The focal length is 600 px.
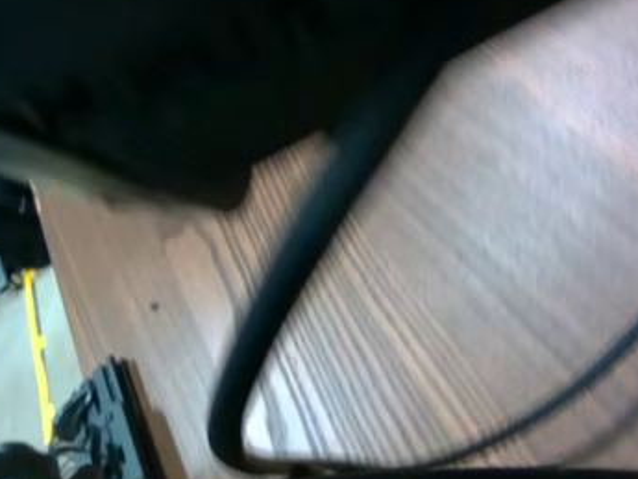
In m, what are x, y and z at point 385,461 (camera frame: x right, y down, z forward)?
(0.038, 0.129, 0.355)

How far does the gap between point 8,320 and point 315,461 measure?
197.8cm

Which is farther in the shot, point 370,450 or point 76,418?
point 76,418

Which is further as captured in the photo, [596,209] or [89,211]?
[89,211]

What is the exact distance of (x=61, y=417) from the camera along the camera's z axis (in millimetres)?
490

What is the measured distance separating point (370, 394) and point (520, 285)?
106 mm

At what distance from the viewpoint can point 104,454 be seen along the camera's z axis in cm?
44.5

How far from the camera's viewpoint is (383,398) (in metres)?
0.368

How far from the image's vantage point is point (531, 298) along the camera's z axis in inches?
13.55

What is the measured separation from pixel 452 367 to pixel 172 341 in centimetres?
23.2

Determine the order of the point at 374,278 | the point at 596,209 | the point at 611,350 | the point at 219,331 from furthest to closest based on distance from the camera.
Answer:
the point at 219,331 → the point at 374,278 → the point at 596,209 → the point at 611,350

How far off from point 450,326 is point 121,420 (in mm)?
265

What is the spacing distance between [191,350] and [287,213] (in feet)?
0.435

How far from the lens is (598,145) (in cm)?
35.5

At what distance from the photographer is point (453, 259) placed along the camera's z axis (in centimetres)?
37.5

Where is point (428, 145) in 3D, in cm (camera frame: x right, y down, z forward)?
(6.8, -6.0, 41.2)

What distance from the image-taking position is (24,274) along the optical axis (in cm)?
203.0

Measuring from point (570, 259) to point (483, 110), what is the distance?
0.366 feet

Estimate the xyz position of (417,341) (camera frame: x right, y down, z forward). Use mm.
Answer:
(56, 61, 370)

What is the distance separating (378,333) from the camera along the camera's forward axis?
38.5cm

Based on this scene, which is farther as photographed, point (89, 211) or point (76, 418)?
point (89, 211)

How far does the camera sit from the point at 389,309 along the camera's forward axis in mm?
387

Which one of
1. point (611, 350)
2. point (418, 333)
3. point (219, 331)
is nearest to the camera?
point (611, 350)
